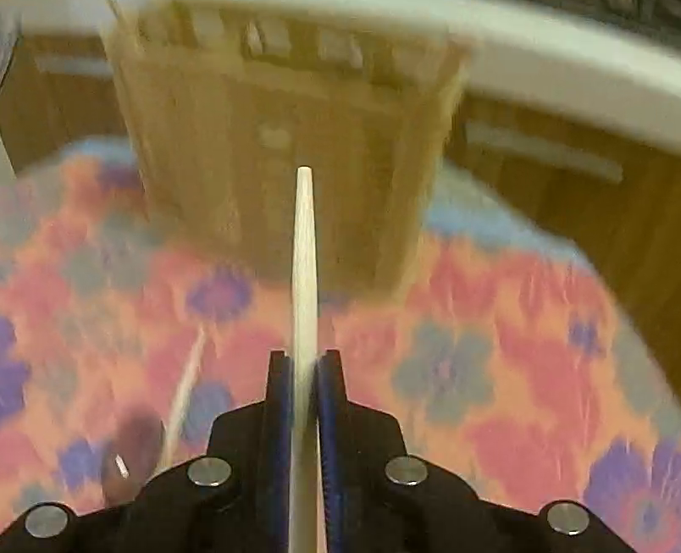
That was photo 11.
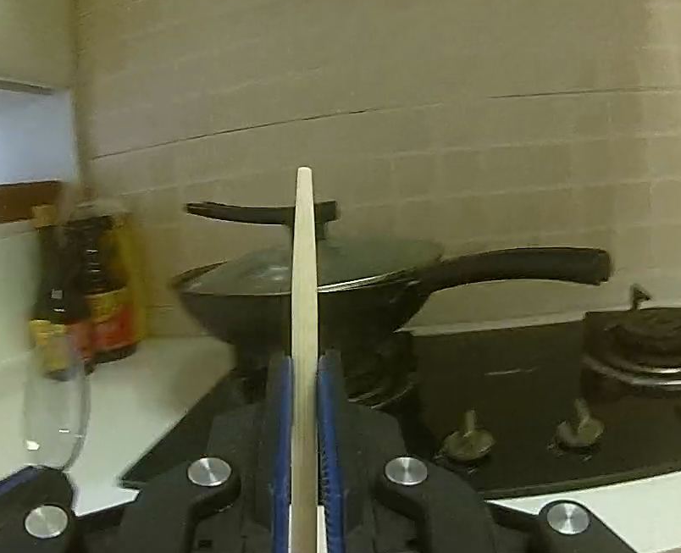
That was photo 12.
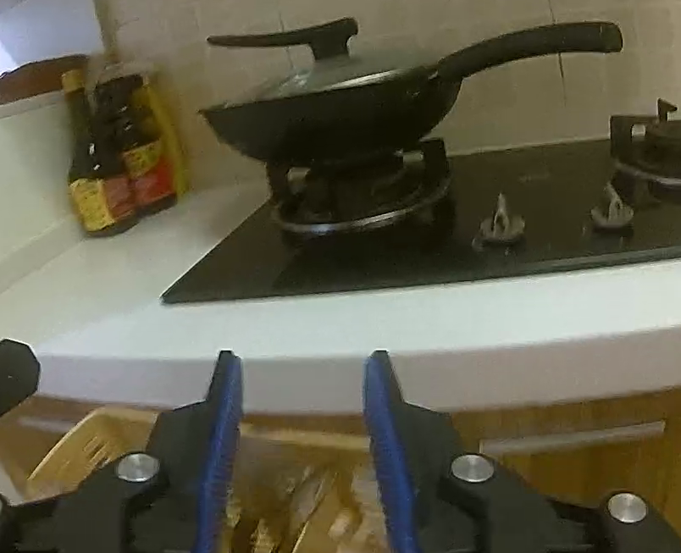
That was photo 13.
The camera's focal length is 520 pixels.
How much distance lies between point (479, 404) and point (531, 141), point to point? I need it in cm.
approximately 61.4 centimeters

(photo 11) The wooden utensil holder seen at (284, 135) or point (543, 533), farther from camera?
the wooden utensil holder seen at (284, 135)

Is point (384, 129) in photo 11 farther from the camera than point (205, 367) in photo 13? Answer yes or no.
no

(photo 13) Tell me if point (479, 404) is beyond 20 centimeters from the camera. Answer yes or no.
yes

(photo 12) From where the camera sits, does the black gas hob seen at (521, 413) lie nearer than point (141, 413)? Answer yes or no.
yes

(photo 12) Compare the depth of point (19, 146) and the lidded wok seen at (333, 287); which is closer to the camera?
the lidded wok seen at (333, 287)

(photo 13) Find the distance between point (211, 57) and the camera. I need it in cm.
approximately 86.1 centimeters

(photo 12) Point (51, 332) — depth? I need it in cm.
approximately 69.0 centimeters

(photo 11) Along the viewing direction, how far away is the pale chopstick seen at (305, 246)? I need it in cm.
approximately 14.0 centimeters

